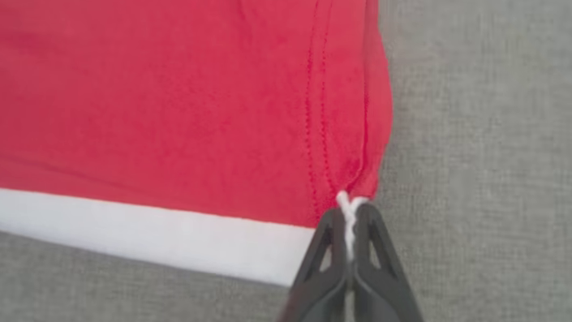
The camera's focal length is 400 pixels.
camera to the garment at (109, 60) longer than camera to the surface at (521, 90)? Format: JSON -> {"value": true}
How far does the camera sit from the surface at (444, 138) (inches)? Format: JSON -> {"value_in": 6.0}
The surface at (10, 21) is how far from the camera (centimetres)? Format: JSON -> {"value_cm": 21.5}
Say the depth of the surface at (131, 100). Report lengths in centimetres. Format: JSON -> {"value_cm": 19.4}
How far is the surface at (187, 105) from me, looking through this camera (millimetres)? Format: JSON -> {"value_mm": 187}
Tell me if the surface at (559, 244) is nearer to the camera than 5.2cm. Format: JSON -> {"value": false}
